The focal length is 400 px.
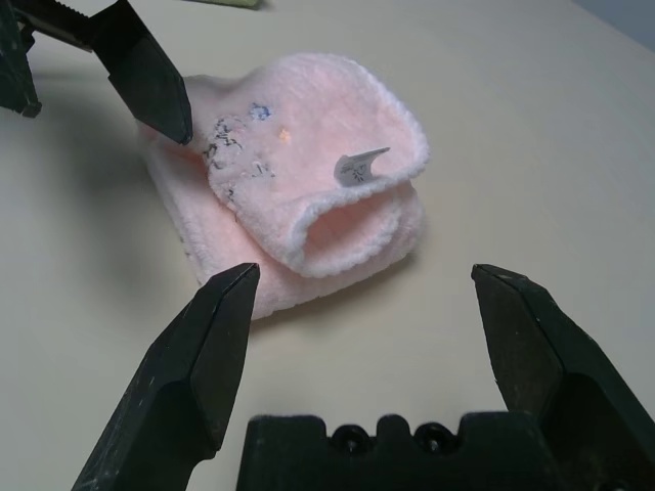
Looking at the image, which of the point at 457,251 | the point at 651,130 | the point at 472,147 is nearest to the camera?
the point at 457,251

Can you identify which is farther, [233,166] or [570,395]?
[233,166]

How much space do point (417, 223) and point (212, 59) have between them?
0.768ft

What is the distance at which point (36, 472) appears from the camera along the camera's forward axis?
138mm

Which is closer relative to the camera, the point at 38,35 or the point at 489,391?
the point at 489,391

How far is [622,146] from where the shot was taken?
19.51 inches

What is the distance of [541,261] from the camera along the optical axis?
11.72 inches

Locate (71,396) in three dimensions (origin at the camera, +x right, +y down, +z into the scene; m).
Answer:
(-0.098, 0.058, 0.155)

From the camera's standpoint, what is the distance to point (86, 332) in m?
0.172

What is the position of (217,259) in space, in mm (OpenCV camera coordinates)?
(-52, 6, 200)

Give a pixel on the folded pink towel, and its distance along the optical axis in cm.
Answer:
(296, 199), 19.0 cm

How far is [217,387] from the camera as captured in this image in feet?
0.289

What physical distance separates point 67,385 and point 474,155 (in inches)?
13.76

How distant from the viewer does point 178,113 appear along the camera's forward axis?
18.0cm

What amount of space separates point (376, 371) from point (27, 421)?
0.480 ft

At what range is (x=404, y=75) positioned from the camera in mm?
438

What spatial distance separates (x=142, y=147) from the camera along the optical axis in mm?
239

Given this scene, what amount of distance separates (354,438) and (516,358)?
2.03 inches
